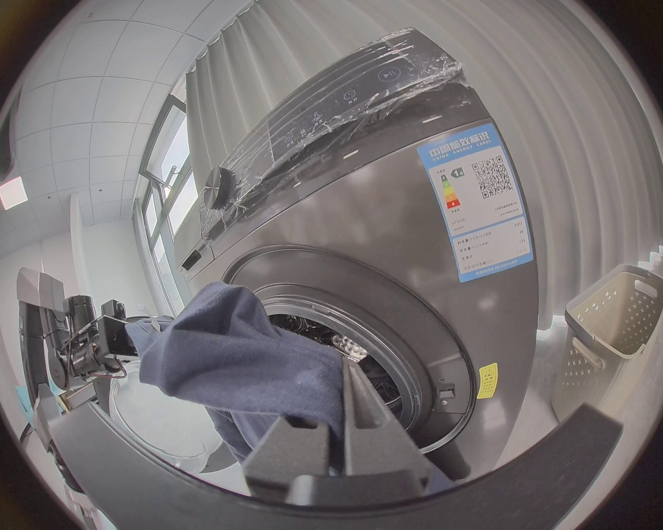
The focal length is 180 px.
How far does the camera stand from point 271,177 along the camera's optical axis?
166mm

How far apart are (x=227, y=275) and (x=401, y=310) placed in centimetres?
25.5

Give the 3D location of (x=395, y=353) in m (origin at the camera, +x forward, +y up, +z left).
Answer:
(0.174, -0.094, -0.067)

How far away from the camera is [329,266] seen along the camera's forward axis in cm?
17.9

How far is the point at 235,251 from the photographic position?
0.231 meters

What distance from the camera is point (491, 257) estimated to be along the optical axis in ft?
0.356

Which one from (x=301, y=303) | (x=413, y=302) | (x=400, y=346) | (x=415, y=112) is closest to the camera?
(x=415, y=112)

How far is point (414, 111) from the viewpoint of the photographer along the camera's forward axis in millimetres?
103

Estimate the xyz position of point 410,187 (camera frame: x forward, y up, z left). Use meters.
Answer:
(0.123, 0.059, -0.059)

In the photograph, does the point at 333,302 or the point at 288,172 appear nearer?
the point at 288,172

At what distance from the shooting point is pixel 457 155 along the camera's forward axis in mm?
101

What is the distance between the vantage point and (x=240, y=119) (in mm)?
736

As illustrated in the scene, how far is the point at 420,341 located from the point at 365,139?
18.9cm

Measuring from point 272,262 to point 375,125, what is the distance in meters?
0.178

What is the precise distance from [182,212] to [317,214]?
2334mm

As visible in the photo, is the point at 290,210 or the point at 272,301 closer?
the point at 290,210

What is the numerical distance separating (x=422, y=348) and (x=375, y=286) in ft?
0.270

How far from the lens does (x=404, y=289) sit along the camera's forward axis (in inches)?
5.88

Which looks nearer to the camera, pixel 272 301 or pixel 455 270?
pixel 455 270

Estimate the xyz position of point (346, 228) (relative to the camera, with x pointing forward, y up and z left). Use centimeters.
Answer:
(15.5, 3.1, -1.3)

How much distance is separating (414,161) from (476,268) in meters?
0.095

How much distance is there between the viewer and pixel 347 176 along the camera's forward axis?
0.141 meters

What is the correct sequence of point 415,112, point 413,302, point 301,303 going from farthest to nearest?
point 301,303
point 413,302
point 415,112
